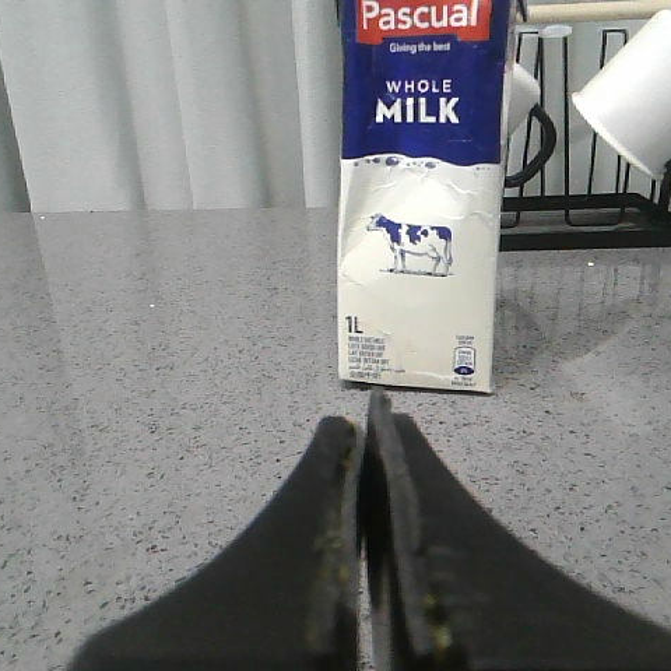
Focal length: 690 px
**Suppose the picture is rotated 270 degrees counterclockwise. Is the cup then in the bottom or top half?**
bottom

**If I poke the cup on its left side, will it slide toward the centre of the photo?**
no

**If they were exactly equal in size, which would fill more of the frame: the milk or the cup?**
the milk

